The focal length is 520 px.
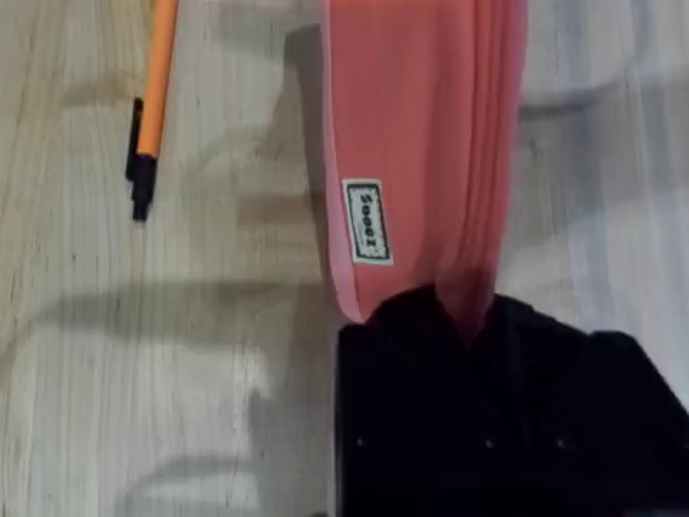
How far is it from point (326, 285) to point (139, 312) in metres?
0.093

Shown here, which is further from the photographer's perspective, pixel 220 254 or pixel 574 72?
pixel 574 72

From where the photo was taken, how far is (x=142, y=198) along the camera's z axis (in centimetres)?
25.4

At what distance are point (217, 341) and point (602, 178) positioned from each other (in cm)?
23.3

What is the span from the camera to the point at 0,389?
23.5 cm

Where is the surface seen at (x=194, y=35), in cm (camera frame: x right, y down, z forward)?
(-8.1, -12.1, 28.1)

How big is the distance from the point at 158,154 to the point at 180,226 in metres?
0.038

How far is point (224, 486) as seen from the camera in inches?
9.60

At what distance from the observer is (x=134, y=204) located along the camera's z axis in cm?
25.3

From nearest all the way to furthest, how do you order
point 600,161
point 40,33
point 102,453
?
point 102,453
point 40,33
point 600,161

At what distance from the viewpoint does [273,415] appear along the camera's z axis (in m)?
0.253

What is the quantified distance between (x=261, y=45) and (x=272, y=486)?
229 mm

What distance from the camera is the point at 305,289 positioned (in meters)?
0.266

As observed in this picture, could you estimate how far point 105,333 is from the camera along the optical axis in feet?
0.810

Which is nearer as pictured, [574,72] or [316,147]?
[316,147]

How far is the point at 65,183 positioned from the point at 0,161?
0.033m

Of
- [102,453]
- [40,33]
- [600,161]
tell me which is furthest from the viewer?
[600,161]

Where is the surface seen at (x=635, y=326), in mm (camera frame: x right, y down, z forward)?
(160, 38, 293)

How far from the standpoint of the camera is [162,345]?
0.250 metres

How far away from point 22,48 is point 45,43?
1.1cm

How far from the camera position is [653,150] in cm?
31.5

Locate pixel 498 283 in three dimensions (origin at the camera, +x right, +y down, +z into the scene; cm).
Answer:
(8.3, 1.4, 28.5)
